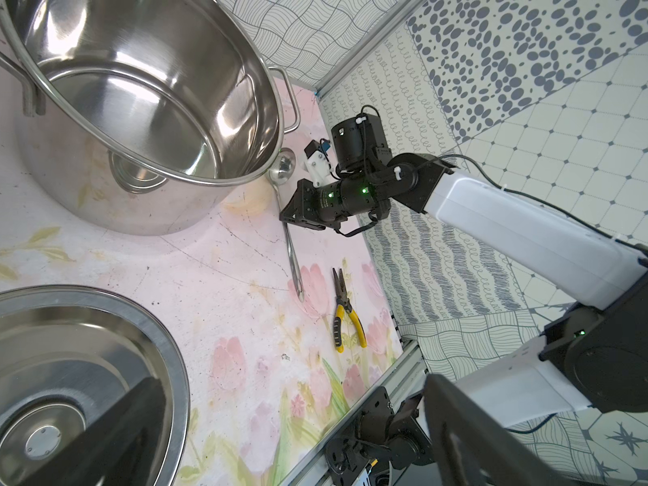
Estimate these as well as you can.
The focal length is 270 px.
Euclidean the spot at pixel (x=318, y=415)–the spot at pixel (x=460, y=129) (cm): 62.8
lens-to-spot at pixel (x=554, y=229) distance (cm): 30.0
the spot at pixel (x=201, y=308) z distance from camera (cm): 36.7
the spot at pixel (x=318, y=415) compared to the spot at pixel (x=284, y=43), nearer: spot at pixel (x=318, y=415)
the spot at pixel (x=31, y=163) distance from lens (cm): 25.3
